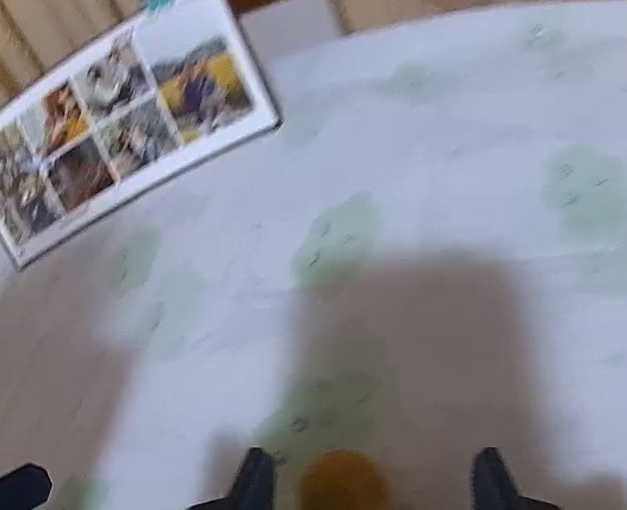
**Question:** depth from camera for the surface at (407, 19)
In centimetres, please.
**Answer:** 63.1 cm, roughly.

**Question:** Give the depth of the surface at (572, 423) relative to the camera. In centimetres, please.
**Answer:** The camera is 12.9 cm from the surface at (572, 423).

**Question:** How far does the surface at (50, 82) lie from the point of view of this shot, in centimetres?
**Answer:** 37.8 cm or so.

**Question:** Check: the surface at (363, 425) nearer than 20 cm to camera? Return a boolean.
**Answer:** true

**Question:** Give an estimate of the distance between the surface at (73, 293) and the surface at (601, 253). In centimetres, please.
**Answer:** About 33.4 cm, straight-line.

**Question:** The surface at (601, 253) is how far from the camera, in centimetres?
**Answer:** It's roughly 17.3 cm from the lens.

